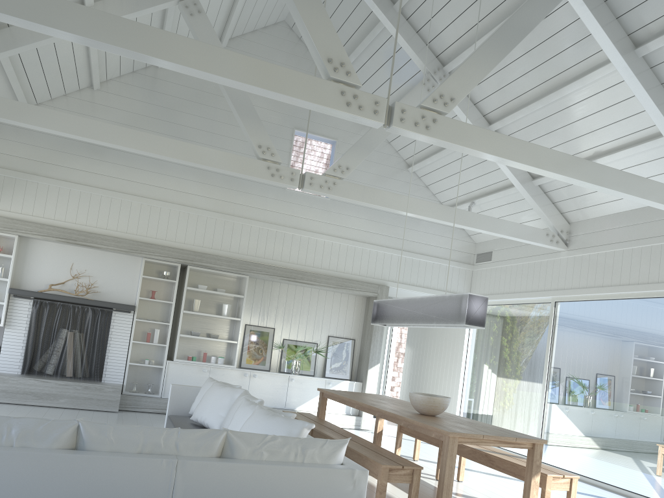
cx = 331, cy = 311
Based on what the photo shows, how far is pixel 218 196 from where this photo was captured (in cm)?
868

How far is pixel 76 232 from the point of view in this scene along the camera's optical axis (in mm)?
7912

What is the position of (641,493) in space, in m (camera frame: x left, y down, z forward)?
(-3.53, 2.07, 6.51)

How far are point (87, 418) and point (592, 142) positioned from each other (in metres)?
6.99

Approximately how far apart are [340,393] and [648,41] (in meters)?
4.64

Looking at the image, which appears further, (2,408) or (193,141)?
(193,141)

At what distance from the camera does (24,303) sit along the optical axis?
307 inches

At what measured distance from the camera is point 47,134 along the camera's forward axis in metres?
7.87

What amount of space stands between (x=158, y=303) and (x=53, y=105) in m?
3.09

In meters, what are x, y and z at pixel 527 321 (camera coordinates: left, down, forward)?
(-3.02, 0.15, 8.82)

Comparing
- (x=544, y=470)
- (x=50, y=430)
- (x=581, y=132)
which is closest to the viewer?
(x=50, y=430)

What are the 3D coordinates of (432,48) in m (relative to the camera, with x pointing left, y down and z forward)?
(-1.30, -3.41, 7.39)

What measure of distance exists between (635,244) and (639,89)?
211cm

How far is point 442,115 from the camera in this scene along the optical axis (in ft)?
15.6

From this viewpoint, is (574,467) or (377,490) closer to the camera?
(377,490)

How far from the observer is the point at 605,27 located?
5389 mm

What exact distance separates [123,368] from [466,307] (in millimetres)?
5432

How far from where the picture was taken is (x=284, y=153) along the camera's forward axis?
9.06 m

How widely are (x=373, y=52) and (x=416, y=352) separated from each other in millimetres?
5884

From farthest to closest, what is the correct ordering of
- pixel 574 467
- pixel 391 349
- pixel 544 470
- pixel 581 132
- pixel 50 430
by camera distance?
pixel 391 349 > pixel 574 467 > pixel 581 132 > pixel 544 470 > pixel 50 430

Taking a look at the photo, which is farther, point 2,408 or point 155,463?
point 2,408

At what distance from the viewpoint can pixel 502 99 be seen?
7244mm

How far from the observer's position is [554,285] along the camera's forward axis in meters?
8.28
